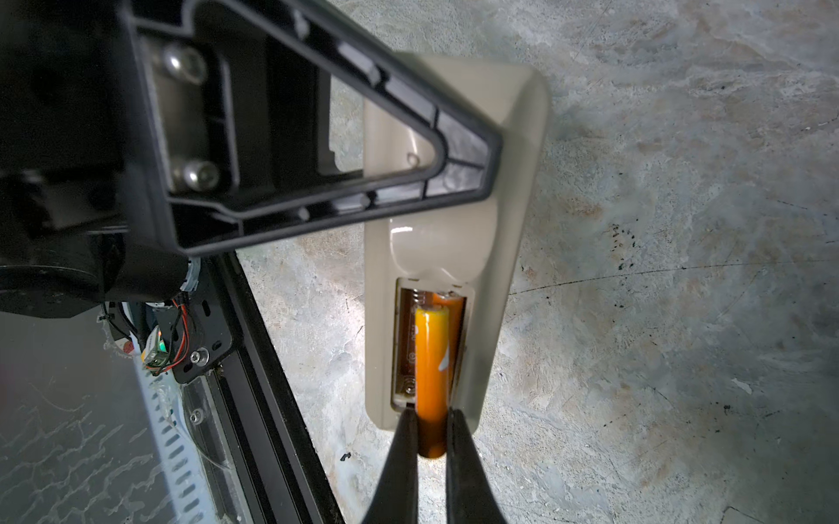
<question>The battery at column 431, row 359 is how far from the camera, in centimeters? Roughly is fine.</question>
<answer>~8 centimeters.</answer>
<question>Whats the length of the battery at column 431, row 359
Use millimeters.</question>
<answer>~43 millimeters.</answer>
